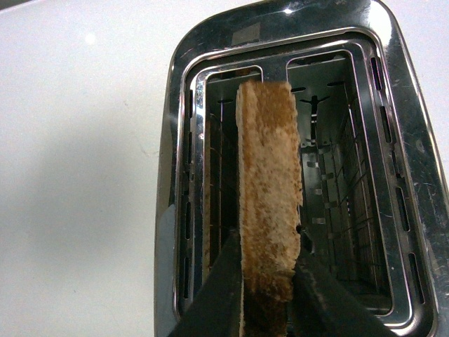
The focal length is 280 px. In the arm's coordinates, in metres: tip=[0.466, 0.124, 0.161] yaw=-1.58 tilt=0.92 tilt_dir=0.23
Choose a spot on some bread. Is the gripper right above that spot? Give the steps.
Bread: pixel (266, 161)
Where the gripper would land: (247, 234)
Gap right in the image ≈ 0.011 m
Gap up in the image ≈ 0.017 m
Image right, in the arm's axes = (cos(yaw), sin(yaw)) = (cos(-1.58), sin(-1.58)) = (-0.009, -1.000)
Image up, in the arm's axes = (-sin(yaw), cos(yaw)) = (1.000, -0.009)
Move = gap right * image right + gap up * image up = 0.011 * (-0.009, -1.000) + 0.017 * (1.000, -0.009) = (0.017, -0.011) m
Goal = tip + move = (0.466, 0.124) + (0.017, -0.011) = (0.483, 0.113) m
Length of the move = sqrt(0.017^2 + (-0.011)^2) = 0.02025 m
Lined up (within 0.02 m)? 0.02025 >= 0.02, so no
